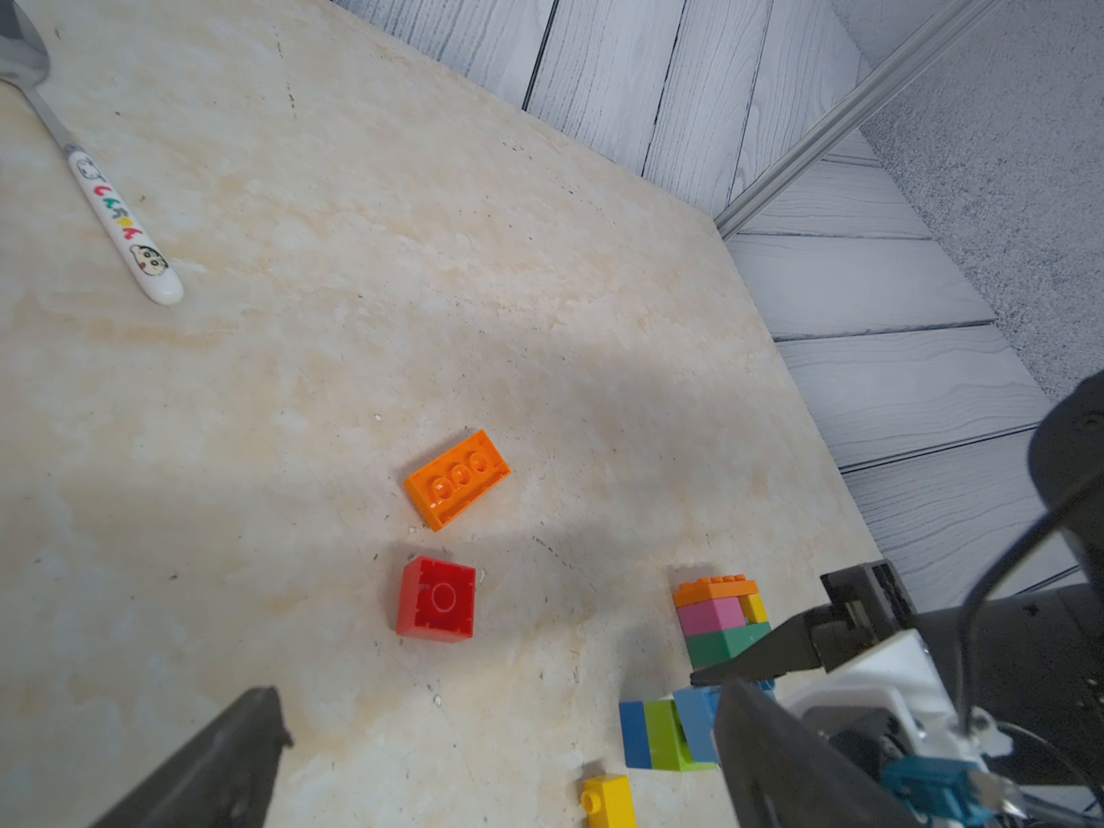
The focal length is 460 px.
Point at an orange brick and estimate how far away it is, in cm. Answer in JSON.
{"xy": [461, 475], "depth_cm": 26.9}
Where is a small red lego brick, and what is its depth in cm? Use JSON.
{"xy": [439, 584], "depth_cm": 22.1}
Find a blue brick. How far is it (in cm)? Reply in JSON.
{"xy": [632, 708], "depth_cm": 26.9}
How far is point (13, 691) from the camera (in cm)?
14.8
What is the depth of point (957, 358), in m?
0.59
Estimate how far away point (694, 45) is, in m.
0.57
